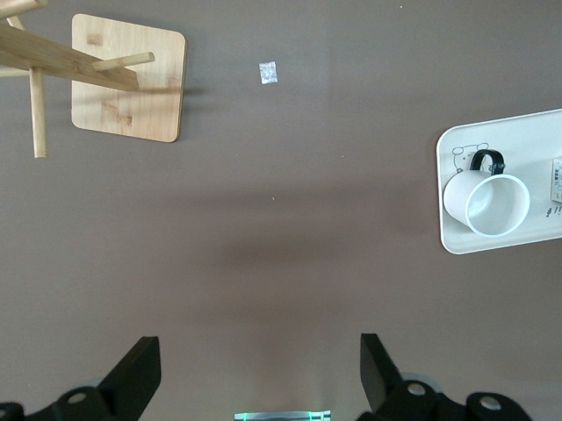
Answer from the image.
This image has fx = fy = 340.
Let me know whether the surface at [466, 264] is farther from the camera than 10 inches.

yes

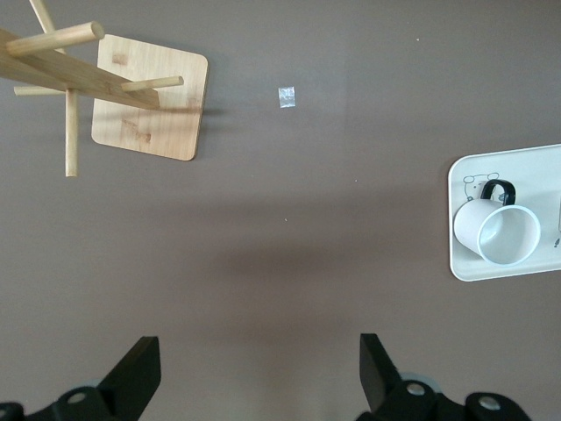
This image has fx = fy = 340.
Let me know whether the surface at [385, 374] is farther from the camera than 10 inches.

no

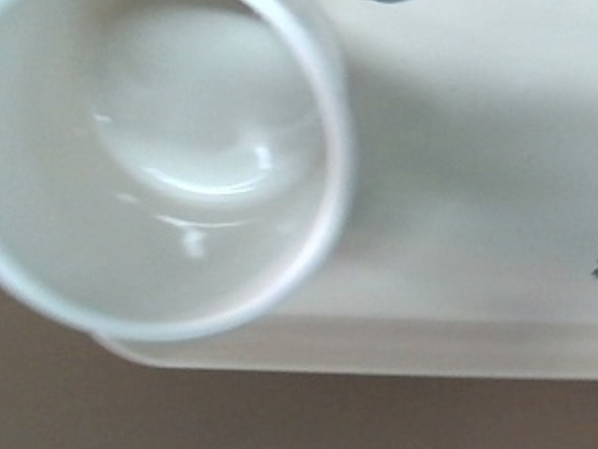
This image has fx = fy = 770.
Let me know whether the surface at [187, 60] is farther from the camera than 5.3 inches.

yes

